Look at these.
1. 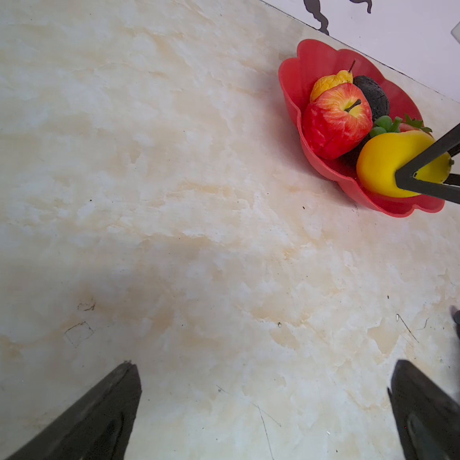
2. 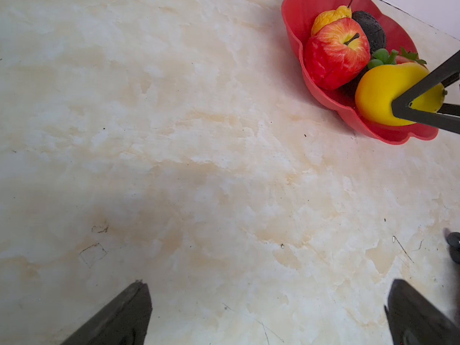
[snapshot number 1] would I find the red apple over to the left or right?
right

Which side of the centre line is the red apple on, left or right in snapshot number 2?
right

